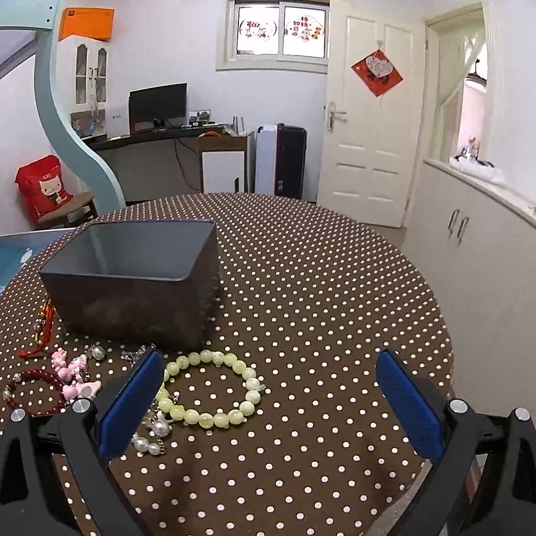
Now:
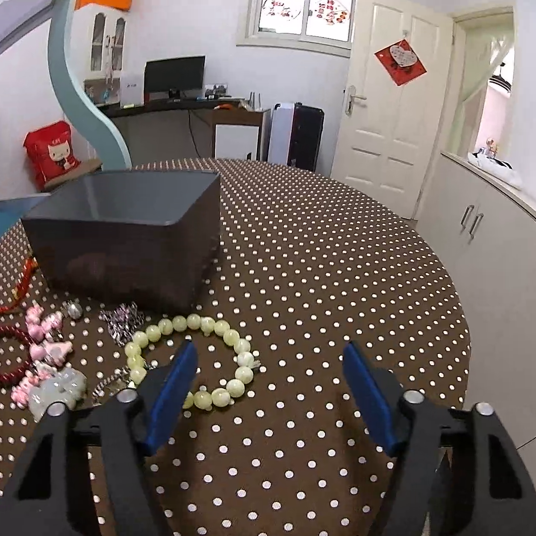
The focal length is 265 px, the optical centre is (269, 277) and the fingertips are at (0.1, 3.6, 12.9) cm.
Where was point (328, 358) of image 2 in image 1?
[322, 377]
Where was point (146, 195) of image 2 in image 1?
[151, 248]
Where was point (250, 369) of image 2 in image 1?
[257, 392]
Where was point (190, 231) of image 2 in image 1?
[196, 280]
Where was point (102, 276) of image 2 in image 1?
[119, 321]
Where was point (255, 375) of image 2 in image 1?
[262, 397]
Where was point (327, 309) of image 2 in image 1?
[319, 334]
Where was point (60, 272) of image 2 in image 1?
[78, 318]
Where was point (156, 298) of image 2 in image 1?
[171, 338]
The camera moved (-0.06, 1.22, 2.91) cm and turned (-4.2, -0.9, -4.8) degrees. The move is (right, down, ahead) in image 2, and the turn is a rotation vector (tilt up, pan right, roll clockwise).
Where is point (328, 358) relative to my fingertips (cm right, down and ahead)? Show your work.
Match in image 1: (322, 377)
Lens distortion: small
Without the rotation = (322, 377) rotated by (4.2, 0.9, 4.8) degrees = (317, 360)
Disparity in x = 317 - 328 = -11 px
Pixels from centre = 317 - 269 = 48 px
Depth = (focal length · move right - pixels from centre · move ahead) / disparity = (265 · (-0.06) - 48 · 2.91) / (-11) = (-15.9 - 139.68) / (-11) = -155.58 / (-11) = 14.1 cm
Right of the camera ≈ 3.3 cm
Down from the camera ≈ 4.6 cm
Offset = (right, down, depth) - fingertips = (3.3, 4.6, 14.1) - (0.1, 3.6, 12.9) = (3.2, 1.0, 1.2) cm
Between the fingers? maybe
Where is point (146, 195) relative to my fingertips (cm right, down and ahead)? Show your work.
Match in image 1: (151, 248)
Lens distortion: too large to triangulate
Depth ≈ 15.4 cm
Right of the camera ≈ -8.1 cm
Down from the camera ≈ -5.3 cm
Offset = (right, down, depth) - fingertips = (-8.1, -5.3, 15.4) - (0.1, 3.6, 12.9) = (-8.2, -8.9, 2.5) cm
Between the fingers? no
